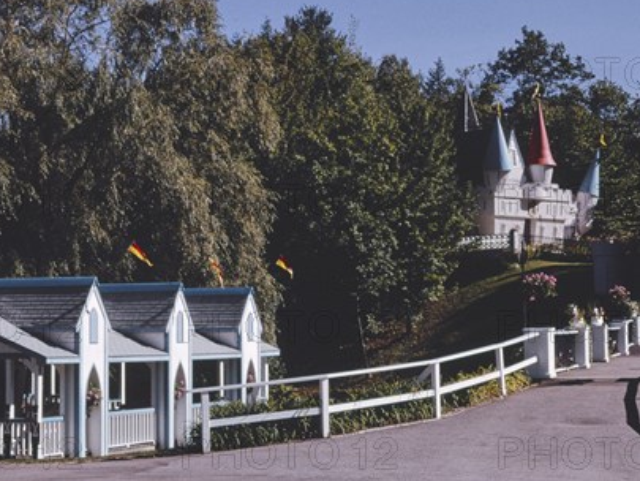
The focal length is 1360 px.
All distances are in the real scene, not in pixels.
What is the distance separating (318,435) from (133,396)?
12.4 metres

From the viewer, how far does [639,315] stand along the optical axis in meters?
50.0

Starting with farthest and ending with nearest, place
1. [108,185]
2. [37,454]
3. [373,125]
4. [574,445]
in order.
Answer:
[373,125], [108,185], [37,454], [574,445]

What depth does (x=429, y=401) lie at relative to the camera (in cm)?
2807

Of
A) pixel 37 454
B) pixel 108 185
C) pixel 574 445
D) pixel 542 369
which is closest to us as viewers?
pixel 574 445

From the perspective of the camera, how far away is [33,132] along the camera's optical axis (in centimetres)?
4482

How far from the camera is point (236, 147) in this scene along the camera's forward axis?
5027cm

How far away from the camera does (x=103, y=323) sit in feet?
101

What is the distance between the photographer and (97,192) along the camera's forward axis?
45.0 meters

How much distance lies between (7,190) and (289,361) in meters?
29.2

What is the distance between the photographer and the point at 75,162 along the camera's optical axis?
1781 inches

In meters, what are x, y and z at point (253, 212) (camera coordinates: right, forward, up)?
(-2.35, 48.31, 0.98)

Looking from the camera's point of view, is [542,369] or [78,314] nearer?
[78,314]

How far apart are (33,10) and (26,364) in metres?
18.9

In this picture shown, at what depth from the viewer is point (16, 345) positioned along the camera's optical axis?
2826 centimetres

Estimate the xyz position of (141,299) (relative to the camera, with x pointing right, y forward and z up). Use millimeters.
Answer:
(-4501, 34409, -1494)

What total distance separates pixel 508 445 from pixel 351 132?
47.2 m

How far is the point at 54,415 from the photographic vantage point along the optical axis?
32.0 meters

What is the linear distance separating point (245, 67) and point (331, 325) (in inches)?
942

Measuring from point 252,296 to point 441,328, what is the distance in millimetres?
32184

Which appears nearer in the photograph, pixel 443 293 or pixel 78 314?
pixel 78 314

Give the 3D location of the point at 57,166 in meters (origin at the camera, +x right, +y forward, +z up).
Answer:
(-8.63, 44.91, 2.42)

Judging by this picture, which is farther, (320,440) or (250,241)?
(250,241)
